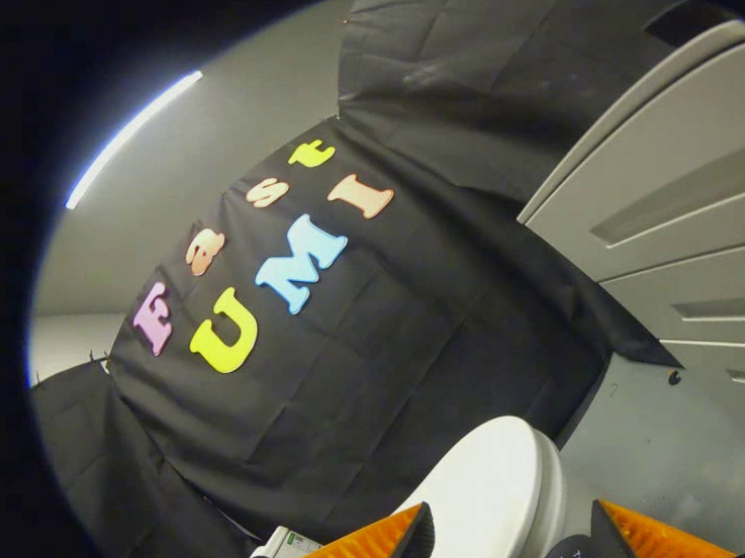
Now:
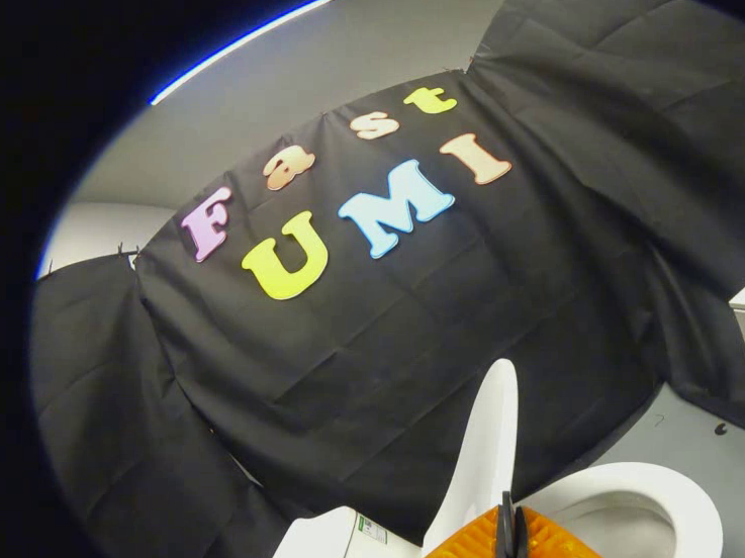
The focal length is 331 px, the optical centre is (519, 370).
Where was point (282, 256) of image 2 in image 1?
[220, 333]
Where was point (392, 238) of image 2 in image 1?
[304, 291]
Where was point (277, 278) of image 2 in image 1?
[221, 354]
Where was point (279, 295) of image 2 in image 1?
[226, 369]
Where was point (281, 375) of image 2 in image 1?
[245, 438]
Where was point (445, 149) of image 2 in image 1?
[332, 195]
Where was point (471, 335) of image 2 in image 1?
[396, 359]
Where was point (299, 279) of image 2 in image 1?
[238, 350]
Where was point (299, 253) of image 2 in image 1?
[233, 327]
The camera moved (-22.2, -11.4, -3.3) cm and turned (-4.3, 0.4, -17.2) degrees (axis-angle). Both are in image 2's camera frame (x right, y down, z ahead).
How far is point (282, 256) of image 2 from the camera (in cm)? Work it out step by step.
Same point in image 1: (220, 333)
Lens distortion: too large to triangulate
Estimated depth ≈ 91.4 cm
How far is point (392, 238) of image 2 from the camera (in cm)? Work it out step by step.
Same point in image 1: (304, 291)
Lens distortion: too large to triangulate
Estimated depth ≈ 101.4 cm
